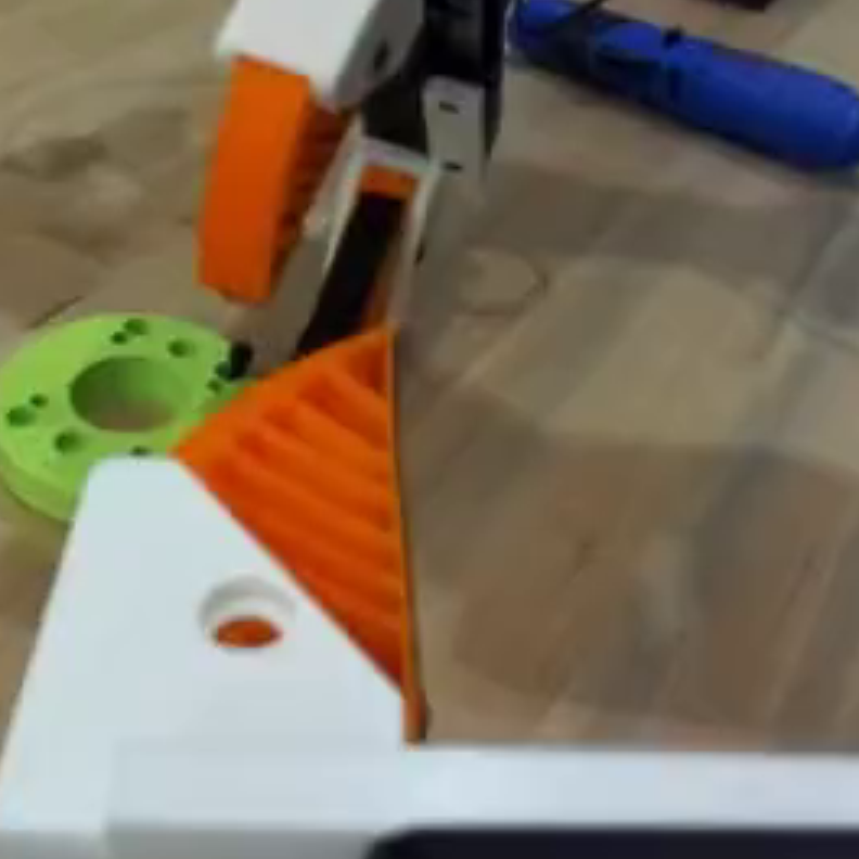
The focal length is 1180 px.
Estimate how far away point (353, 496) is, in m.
0.15
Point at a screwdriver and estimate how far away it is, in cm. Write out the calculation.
Position in the image: (736, 95)
Edges: (696, 128), (722, 48)
Size in pixels = √((722 - 696)² + (128 - 48)²) = 84 px
Physical size ≈ 4.3 cm
Distance = focal length · physical size / size in pixels = 1180 · 4.3 / 84 = 60.4 cm
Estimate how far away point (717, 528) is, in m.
0.40
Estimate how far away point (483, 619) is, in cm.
35.5
